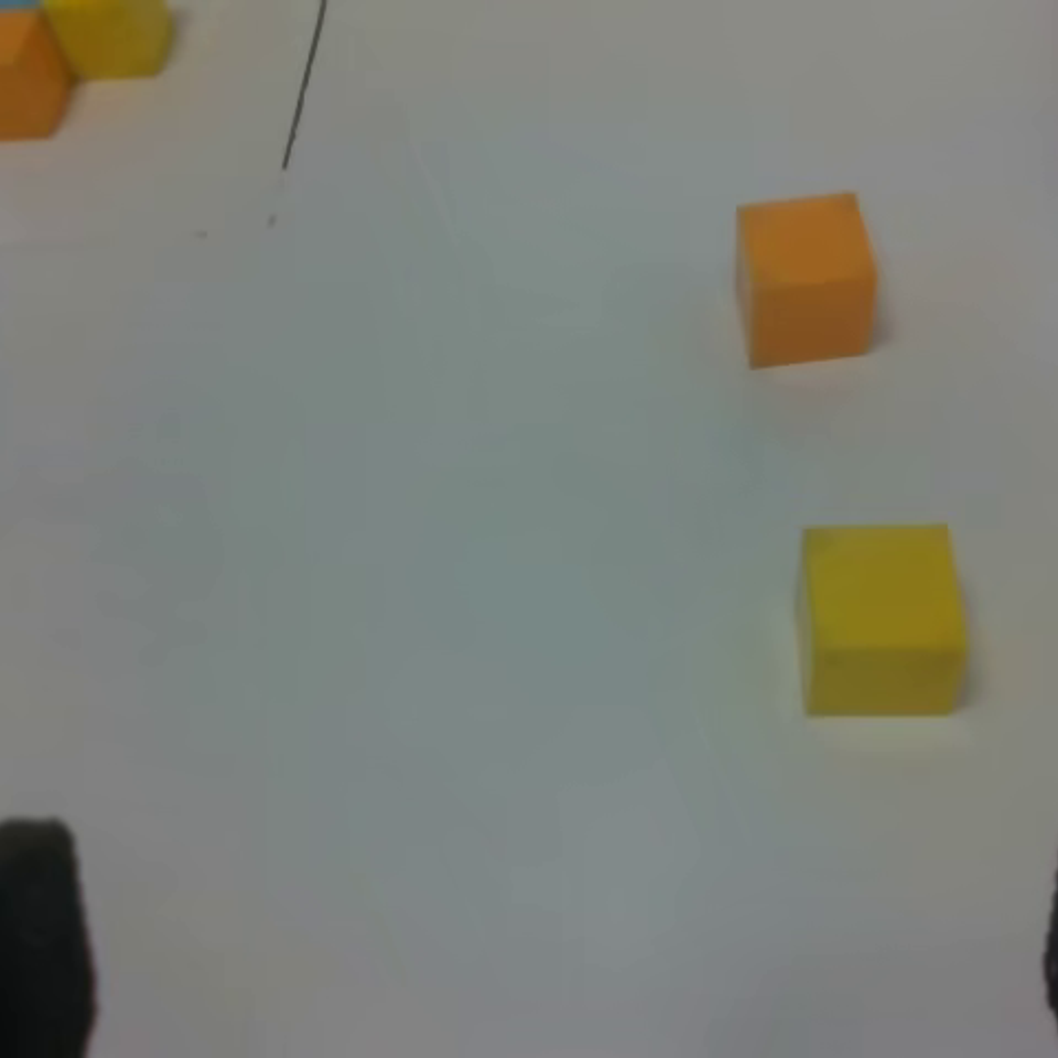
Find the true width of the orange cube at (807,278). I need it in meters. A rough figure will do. 0.04 m.
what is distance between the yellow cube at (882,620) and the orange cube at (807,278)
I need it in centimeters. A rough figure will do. 13 cm.
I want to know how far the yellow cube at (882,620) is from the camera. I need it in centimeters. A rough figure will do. 34 cm.
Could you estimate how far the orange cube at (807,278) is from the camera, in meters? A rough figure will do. 0.42 m.
